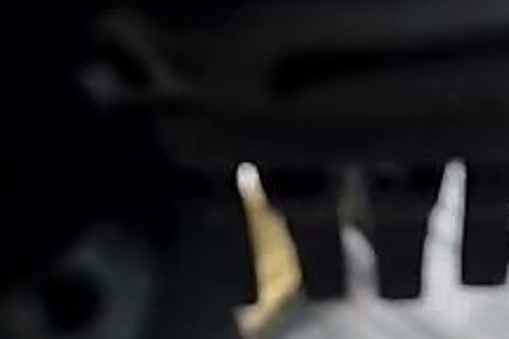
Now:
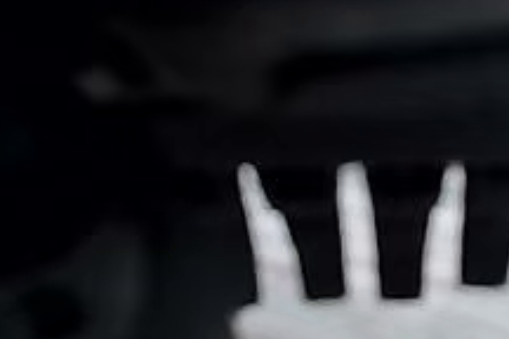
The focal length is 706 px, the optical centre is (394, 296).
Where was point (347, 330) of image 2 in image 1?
[494, 332]
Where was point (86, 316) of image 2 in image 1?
on the gripper
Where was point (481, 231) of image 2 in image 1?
on the gripper
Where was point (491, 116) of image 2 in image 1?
on the gripper
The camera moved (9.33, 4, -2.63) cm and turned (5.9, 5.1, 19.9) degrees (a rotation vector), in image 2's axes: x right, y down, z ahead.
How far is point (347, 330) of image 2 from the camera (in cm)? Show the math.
Match in image 1: (494, 332)
Lens distortion: small
Without the rotation = (494, 332) rotated by (-5.9, -5.1, -19.9) degrees = (451, 378)
Parallax in x = 451 - 347 = 104 px
Pixels from centre = 451 - 394 = 57 px
Depth = (focal length * move right - pixels from centre * move ahead) / parallax = (706 * 9.33 - 57 * (-2.63)) / 104 = (6586.98 - (-149.91)) / 104 = 6736.89 / 104 = 64.8 cm
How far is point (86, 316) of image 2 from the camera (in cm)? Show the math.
Match in image 1: it moves with the camera, so can't triangulate
Estimated depth ~ 6.9 cm
